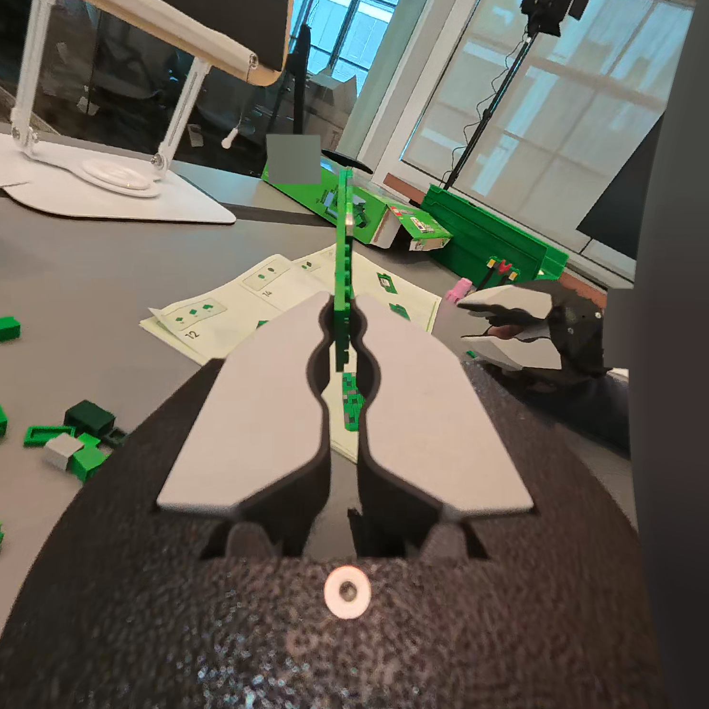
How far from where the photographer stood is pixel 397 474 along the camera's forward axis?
71mm

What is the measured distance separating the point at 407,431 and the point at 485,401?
2.0 cm

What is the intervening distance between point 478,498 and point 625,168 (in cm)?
314.2

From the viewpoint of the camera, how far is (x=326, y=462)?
0.242 ft

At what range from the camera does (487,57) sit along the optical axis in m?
3.773

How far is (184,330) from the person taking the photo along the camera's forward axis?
9.68 inches

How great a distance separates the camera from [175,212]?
0.386 m

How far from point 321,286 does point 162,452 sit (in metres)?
0.305

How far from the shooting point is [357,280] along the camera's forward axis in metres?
0.475

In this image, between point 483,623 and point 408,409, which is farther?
point 408,409

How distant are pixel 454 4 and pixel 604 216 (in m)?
2.980

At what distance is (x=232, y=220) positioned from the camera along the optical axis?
0.445 metres

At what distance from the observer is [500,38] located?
367.5 centimetres

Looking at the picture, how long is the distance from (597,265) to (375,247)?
13.042 ft

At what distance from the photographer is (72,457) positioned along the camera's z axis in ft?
0.483

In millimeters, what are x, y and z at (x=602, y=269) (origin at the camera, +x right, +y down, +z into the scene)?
(2409, -847, 3785)

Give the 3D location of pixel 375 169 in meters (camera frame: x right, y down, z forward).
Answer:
(0.235, -2.257, 4.513)

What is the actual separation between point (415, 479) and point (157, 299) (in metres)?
0.250

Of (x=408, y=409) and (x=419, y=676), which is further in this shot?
(x=408, y=409)

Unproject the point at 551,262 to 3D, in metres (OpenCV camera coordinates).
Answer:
(0.438, -0.209, 0.861)

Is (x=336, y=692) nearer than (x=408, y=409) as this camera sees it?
Yes
